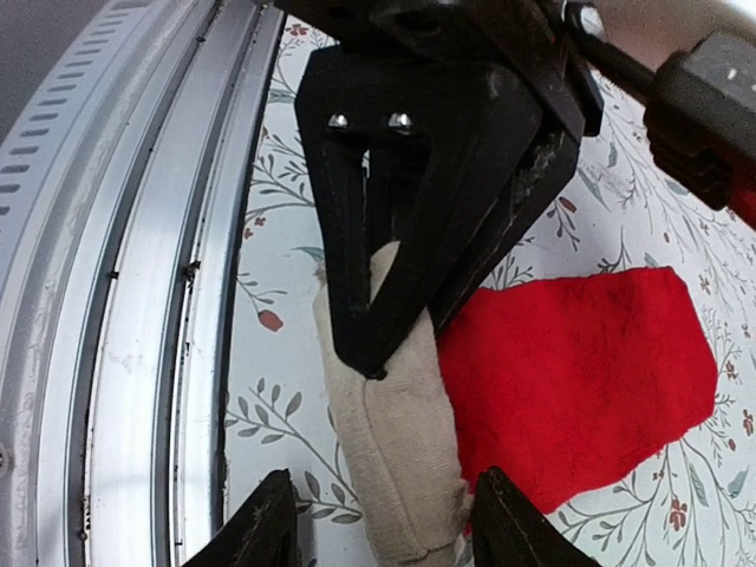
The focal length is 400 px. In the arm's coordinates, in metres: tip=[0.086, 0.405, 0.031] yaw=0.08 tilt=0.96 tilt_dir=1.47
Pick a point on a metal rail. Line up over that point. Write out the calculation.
Metal rail: pixel (154, 295)
Spot straight below the gripper: (385, 486)
Gap right in the image: about -0.073 m
Gap up in the image: about 0.056 m
Image right, in the arm's axes = (cos(yaw), sin(yaw)) = (cos(0.08), sin(0.08)) = (0.997, 0.080)
Image up, in the arm's axes = (-sin(yaw), cos(yaw)) = (-0.080, 0.997)
Move = gap right * image right + gap up * image up = -0.073 * (0.997, 0.080) + 0.056 * (-0.080, 0.997) = (-0.077, 0.050) m
New position = tip + move = (0.086, 0.405) + (-0.077, 0.050) = (0.009, 0.455) m
Length of the move = sqrt((-0.077)^2 + 0.050^2) = 0.092 m
Lined up already (within 0.02 m)? 0.092 >= 0.02, so no
